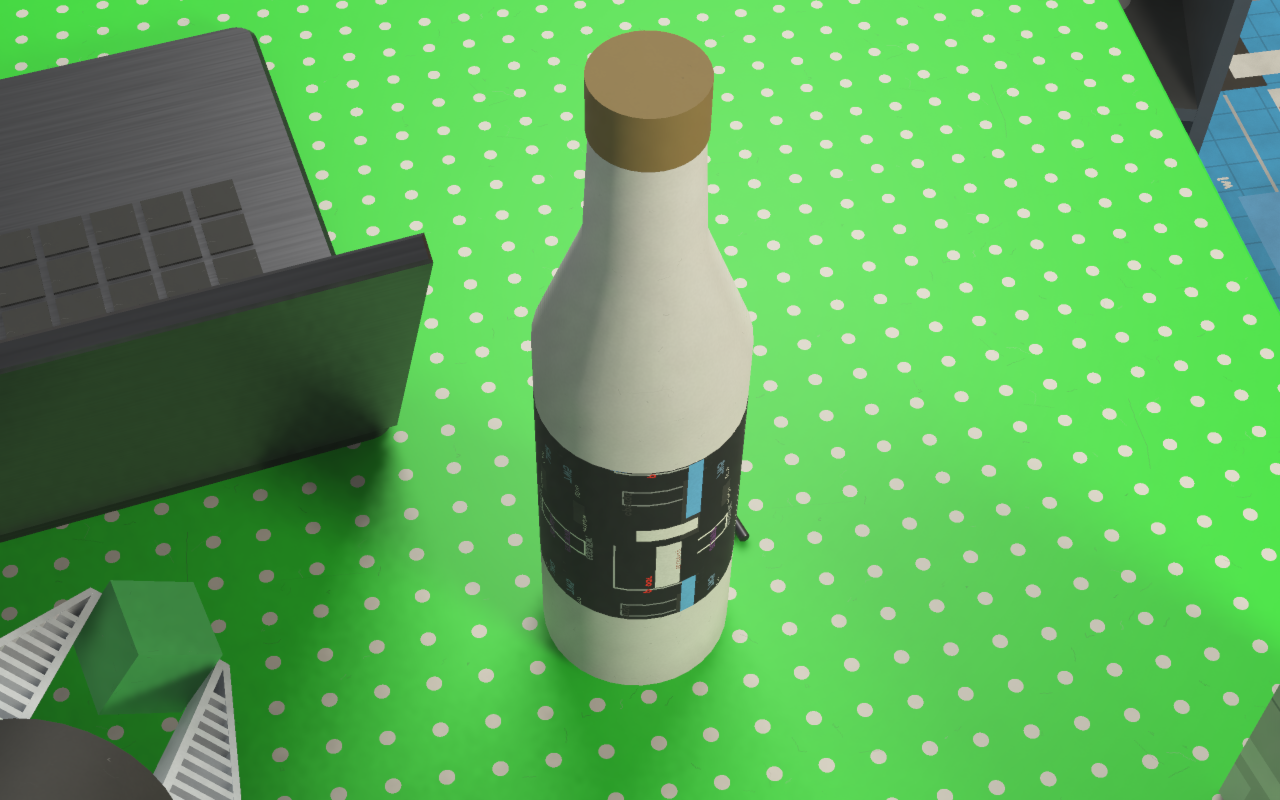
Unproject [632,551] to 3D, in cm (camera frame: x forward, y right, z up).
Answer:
(53.7, -0.2, -4.3)

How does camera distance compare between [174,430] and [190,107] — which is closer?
[174,430]

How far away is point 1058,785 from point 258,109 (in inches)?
15.60

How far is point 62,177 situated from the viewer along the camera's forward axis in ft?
2.344

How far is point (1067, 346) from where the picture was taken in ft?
2.253

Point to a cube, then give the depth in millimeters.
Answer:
(146, 647), 482 millimeters

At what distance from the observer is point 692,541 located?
54.0cm

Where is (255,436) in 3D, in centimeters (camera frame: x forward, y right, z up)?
(59.6, -12.2, -1.2)

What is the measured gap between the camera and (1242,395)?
0.674 m

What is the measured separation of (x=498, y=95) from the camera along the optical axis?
2.504 feet

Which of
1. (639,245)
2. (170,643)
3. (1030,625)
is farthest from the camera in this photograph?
(1030,625)

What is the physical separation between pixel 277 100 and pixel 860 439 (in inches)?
10.65

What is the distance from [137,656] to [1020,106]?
1.449 feet

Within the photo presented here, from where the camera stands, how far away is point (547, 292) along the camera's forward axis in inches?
19.67

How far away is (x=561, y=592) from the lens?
57.4 centimetres

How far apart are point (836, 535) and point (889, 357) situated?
0.081 metres

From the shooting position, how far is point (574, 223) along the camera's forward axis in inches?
28.36

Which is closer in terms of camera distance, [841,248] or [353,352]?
[353,352]
